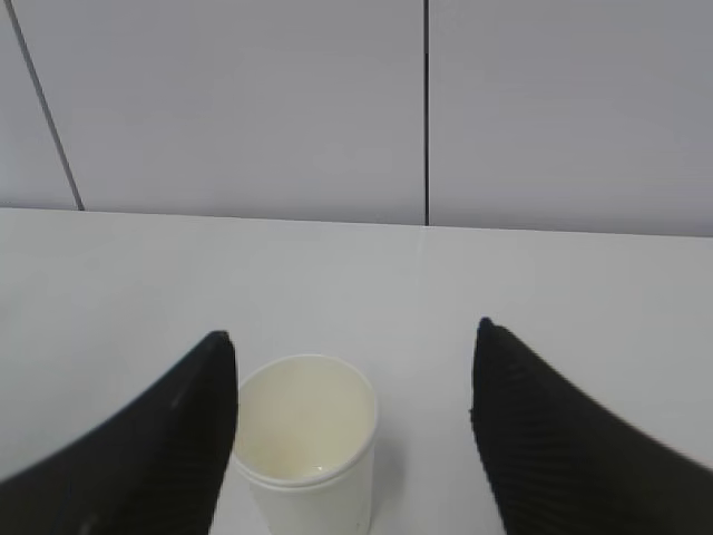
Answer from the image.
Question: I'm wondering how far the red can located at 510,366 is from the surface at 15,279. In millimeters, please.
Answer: Red can not visible

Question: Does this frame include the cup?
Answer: Yes

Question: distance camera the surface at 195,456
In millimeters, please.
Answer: 91 mm

